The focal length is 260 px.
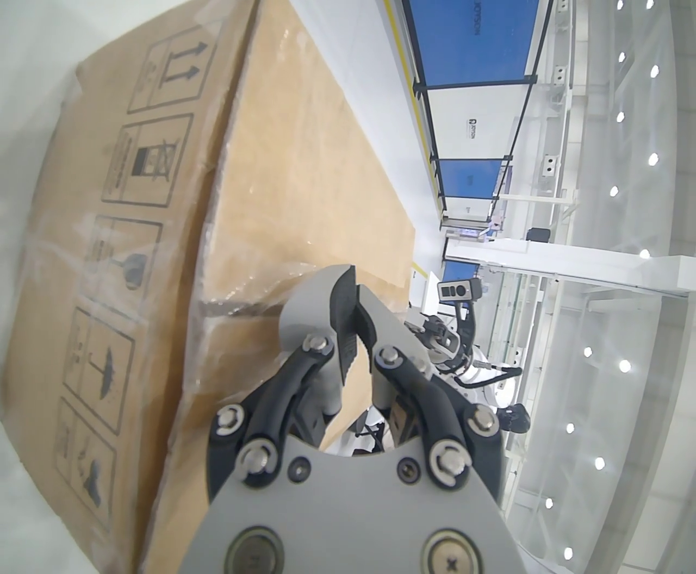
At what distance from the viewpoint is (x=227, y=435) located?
6.7cm

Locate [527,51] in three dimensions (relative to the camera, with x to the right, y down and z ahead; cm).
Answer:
(143.4, -197.3, 198.4)

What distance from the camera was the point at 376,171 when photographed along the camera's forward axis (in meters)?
0.195

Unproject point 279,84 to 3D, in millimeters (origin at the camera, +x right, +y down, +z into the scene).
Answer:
(-29, -78, 97)

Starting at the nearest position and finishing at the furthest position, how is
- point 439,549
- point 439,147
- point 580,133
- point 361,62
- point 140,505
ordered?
point 439,549 → point 140,505 → point 361,62 → point 439,147 → point 580,133

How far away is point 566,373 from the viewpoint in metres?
5.739

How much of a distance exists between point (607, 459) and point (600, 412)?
90.1 centimetres

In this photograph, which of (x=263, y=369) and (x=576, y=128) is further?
(x=576, y=128)

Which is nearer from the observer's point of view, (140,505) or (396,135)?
(140,505)

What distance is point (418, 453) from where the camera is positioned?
0.204 feet

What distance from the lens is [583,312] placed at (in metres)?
5.768

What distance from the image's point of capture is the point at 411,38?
7.041 ft

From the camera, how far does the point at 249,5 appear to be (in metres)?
0.082

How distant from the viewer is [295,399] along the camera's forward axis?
76mm

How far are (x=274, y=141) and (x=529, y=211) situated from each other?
7071 millimetres

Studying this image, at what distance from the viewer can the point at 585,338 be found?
5.676m

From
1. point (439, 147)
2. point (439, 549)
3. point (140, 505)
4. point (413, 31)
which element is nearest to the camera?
point (439, 549)

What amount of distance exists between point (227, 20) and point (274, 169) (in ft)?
0.171

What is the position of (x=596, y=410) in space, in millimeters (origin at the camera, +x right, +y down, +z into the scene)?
(5155, 2645, 5196)

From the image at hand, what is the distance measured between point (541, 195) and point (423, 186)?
136.55 inches

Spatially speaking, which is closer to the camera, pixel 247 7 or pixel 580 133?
pixel 247 7

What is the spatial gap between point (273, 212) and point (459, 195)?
17.872 feet

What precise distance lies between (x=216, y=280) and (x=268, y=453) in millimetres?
55
